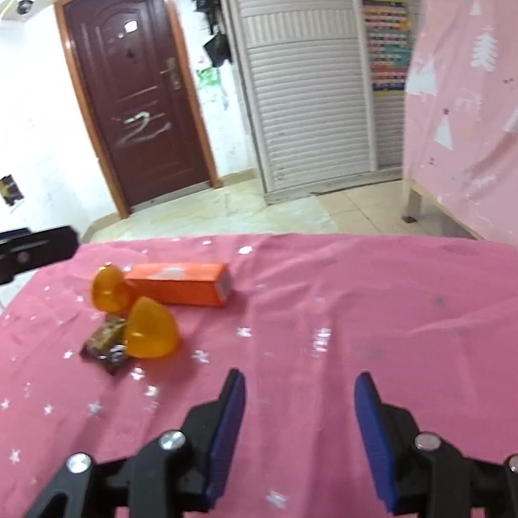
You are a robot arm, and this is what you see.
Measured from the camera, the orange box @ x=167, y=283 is 23 cm away.
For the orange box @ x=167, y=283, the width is 3 cm.
